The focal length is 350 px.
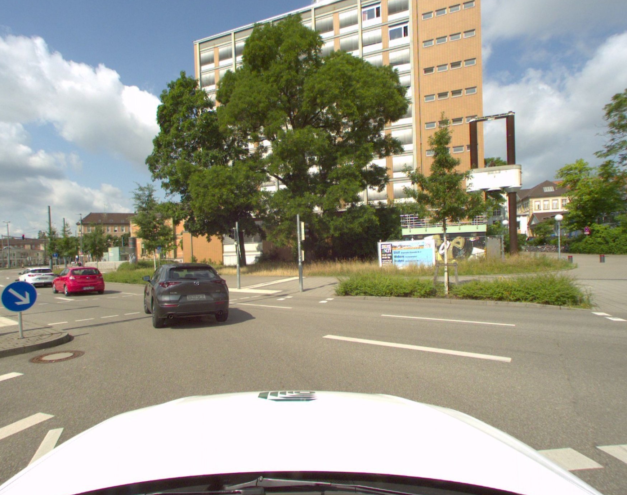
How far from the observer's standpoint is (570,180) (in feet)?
142

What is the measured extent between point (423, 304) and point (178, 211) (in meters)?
22.3

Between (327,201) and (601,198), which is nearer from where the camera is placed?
(327,201)

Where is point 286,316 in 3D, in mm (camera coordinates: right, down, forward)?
(-778, 1838, 9348)

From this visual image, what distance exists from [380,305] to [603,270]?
45.3 ft

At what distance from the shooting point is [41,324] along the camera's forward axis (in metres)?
7.84

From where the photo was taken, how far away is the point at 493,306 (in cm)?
1053

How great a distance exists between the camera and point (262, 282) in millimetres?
20936

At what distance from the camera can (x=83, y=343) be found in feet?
20.7

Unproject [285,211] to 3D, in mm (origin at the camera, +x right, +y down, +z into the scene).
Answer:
(-2110, -2476, 24286)

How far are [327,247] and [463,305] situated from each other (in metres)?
25.2

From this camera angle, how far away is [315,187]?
25587mm

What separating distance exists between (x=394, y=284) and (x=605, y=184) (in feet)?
128

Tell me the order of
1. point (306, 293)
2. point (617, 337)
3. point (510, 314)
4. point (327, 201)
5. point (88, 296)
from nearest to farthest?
point (617, 337) < point (510, 314) < point (306, 293) < point (88, 296) < point (327, 201)

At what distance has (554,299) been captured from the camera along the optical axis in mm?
10540

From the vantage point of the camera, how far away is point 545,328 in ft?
24.9

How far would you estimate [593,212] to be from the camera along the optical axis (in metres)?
42.3

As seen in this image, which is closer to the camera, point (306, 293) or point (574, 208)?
point (306, 293)

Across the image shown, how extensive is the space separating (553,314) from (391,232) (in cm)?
2155

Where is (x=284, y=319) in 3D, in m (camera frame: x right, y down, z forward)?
(-0.79, 1.83, 8.91)

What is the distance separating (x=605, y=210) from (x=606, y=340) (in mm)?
46892

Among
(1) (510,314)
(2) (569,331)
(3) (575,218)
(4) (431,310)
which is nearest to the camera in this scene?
(2) (569,331)

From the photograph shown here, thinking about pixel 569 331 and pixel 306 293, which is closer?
pixel 569 331
